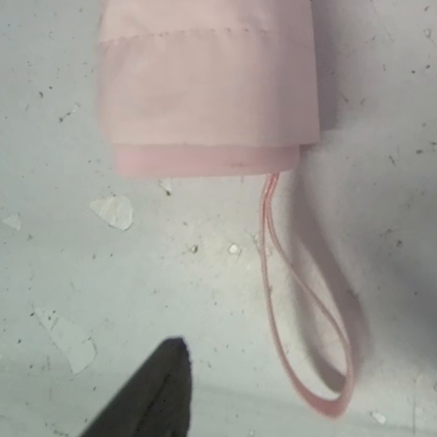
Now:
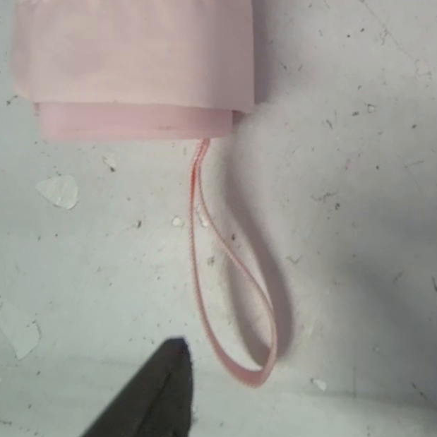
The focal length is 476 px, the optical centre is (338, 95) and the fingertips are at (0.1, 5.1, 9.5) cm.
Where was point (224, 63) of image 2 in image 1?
[290, 101]
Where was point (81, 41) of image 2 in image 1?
[151, 82]
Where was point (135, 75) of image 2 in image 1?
[204, 116]
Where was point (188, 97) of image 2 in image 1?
[257, 138]
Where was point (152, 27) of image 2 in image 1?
[220, 66]
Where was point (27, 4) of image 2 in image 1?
[100, 47]
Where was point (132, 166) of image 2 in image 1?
[188, 191]
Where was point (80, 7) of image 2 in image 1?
[149, 48]
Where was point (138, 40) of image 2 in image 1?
[206, 80]
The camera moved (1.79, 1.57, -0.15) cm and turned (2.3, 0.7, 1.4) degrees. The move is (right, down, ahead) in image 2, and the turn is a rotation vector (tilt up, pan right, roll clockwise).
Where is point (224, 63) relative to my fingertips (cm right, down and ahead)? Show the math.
In image 1: (290, 101)
Lens distortion: small
Corrected for the turn = (290, 101) rotated by (-2.3, -0.7, -1.4) degrees = (284, 121)
Parallax in x = 284 - 224 = 60 px
Pixels from centre = 284 - 338 = -54 px
Depth = (focal length · move right - pixels from centre · move ahead) / parallax = (476 · 1.79 - (-54) · (-0.15)) / 60 = (852.04 - 8.1) / 60 = 843.94 / 60 = 14.1 cm
Right of the camera = (x - centre x) · depth / focal length = (224 - 338) · 14.1 / 476 = -3.4 cm
Down from the camera = (y - centre y) · depth / focal length = (63 - 95) · 14.1 / 476 = -0.9 cm
Offset = (right, down, depth) - fingertips = (-3.4, -0.9, 14.1) - (0.1, 5.1, 9.5) = (-3.5, -6.0, 4.6) cm
Between the fingers? no
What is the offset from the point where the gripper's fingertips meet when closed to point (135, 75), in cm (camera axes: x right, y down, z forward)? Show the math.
In image 1: (204, 116)
Lens distortion: small
Corrected for the turn = (204, 116) rotated by (-2.3, -0.7, -1.4) degrees = (198, 139)
Parallax in y = 139 - 75 = 64 px
Pixels from centre = 139 - 95 = 44 px
Depth = (focal length · move down - pixels from centre · move ahead) / parallax = (476 · 1.57 - 44 · (-0.15)) / 64 = (747.32 - (-6.6)) / 64 = 753.92 / 64 = 11.8 cm
Right of the camera = (x - centre x) · depth / focal length = (135 - 338) · 11.8 / 476 = -5.0 cm
Down from the camera = (y - centre y) · depth / focal length = (75 - 95) · 11.8 / 476 = -0.5 cm
Offset = (right, down, depth) - fingertips = (-5.0, -0.5, 11.8) - (0.1, 5.1, 9.5) = (-5.1, -5.6, 2.3) cm
Between the fingers? no
